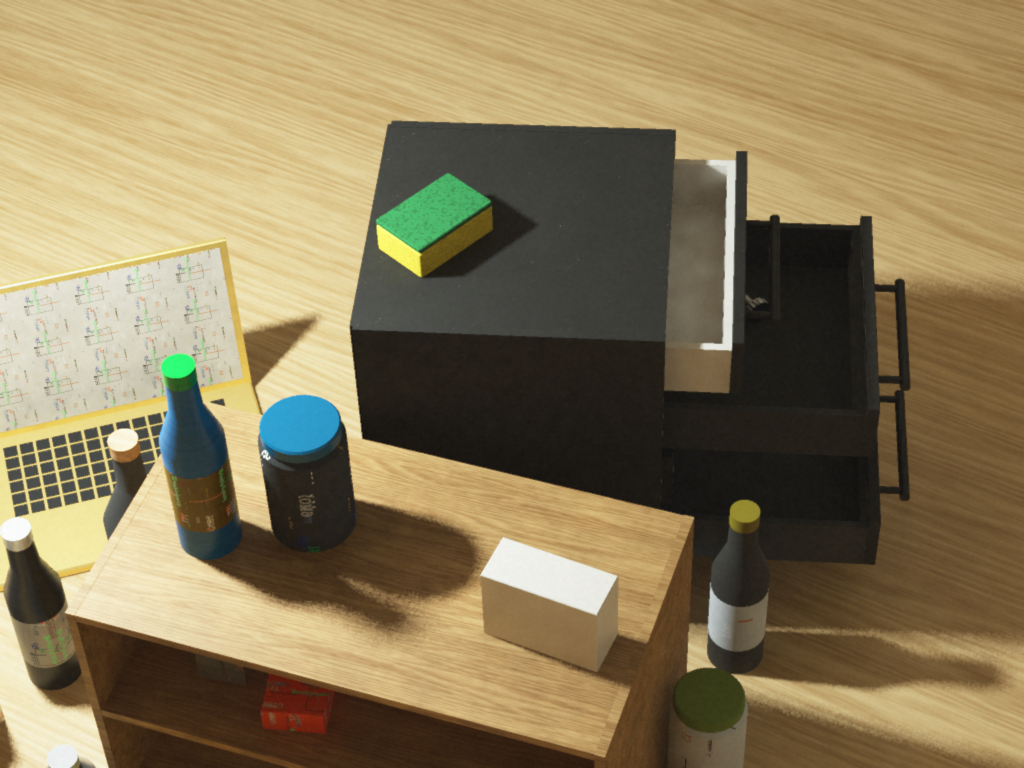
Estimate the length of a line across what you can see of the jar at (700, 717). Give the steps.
True span: about 7.5 cm
Edges: (669, 716), (746, 719)
Apparent span = sqrt((746 - 669)^2 + (719 - 716)^2) = 77 px
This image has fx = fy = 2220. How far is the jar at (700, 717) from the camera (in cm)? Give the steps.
Distance from the camera = focal length * true span / apparent span = 2220 * 7.5 / 77 = 216.2 cm
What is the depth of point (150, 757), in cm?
229.7
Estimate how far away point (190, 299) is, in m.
2.573
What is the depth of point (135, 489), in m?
2.243
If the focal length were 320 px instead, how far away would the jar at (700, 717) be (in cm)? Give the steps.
Distance from the camera = focal length * true span / apparent span = 320 * 7.5 / 77 = 31.2 cm
